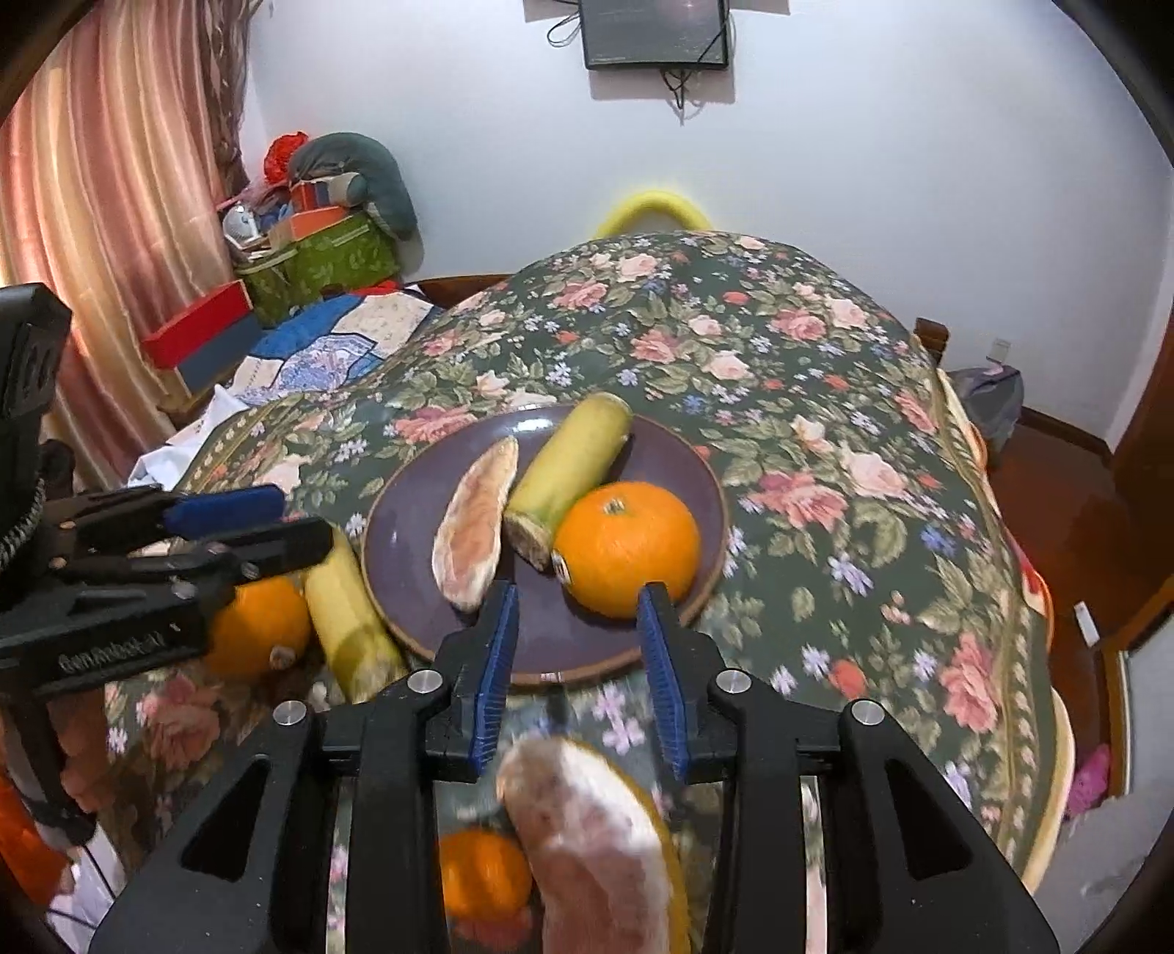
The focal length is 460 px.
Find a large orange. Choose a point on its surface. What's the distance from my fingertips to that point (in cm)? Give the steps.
Where the fingertips would meet: pixel (577, 612), depth ≈ 12.9 cm
Large orange: pixel (629, 534), depth ≈ 17.6 cm
Ahead = object depth - fingertip depth = 17.6 - 12.9 = 4.7 cm
Right of the fingertips ≈ 2.1 cm
Down from the fingertips ≈ -1.8 cm
Straight-line distance = sqrt(ahead^2 + right^2 + down^2) = sqrt(4.7^2 + 2.1^2 + (-1.8)^2) = 5.5 cm
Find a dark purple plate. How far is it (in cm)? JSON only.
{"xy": [564, 643], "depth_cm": 18.9}
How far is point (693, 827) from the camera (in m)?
0.130
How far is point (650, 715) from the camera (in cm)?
16.7
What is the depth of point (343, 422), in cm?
32.0
